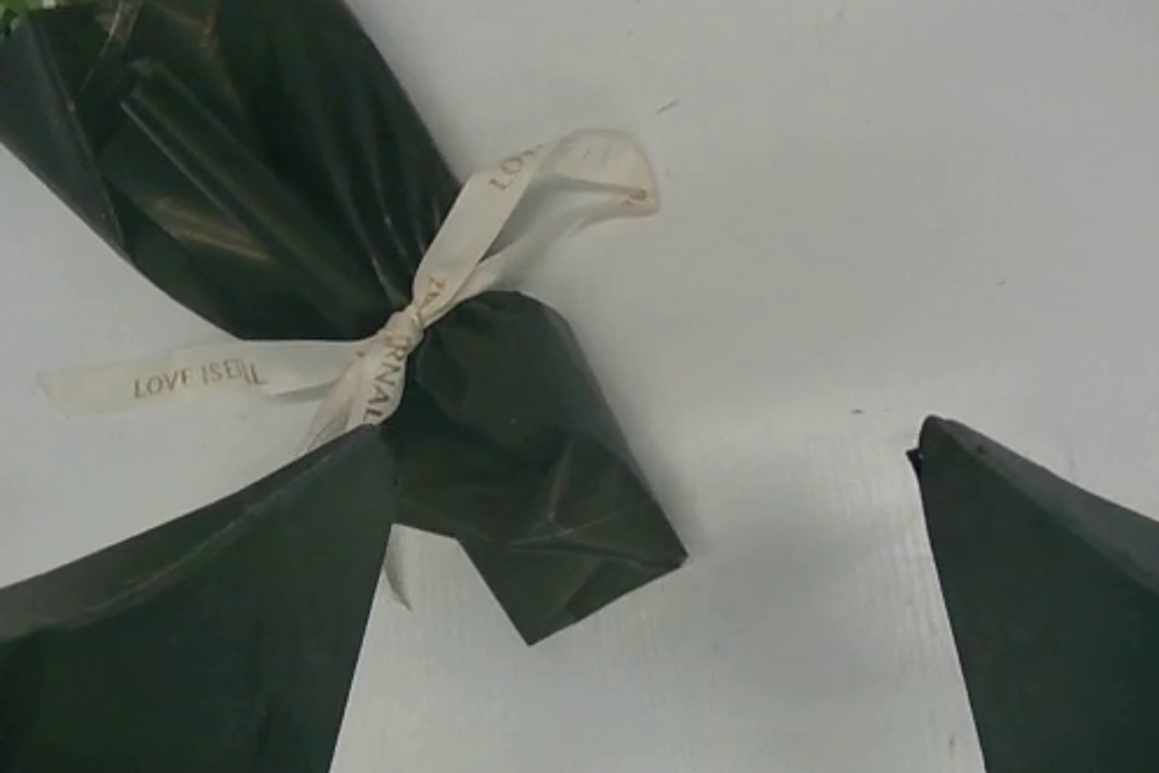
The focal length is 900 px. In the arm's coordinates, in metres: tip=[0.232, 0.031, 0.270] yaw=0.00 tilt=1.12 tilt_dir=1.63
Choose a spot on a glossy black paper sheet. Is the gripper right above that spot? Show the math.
Glossy black paper sheet: at (219, 122)
Going straight down, the gripper lands at: (741, 490)
Gap right in the picture ≈ -0.226 m
Gap up in the picture ≈ 0.160 m
Picture right, in the arm's axes = (cos(yaw), sin(yaw)) = (cos(0.00), sin(0.00)) = (1.000, 0.000)
Picture up, in the arm's axes = (-sin(yaw), cos(yaw)) = (0.000, 1.000)
Move = gap right × picture right + gap up × picture up = -0.226 × (1.000, 0.000) + 0.160 × (0.000, 1.000) = (-0.226, 0.160) m
Target = tip + move = (0.232, 0.031) + (-0.226, 0.160) = (0.006, 0.191) m
Distance to move = √((-0.226)² + 0.160²) = 0.277 m
Lined up (within 0.02 m)? 0.277 ≥ 0.02, so no
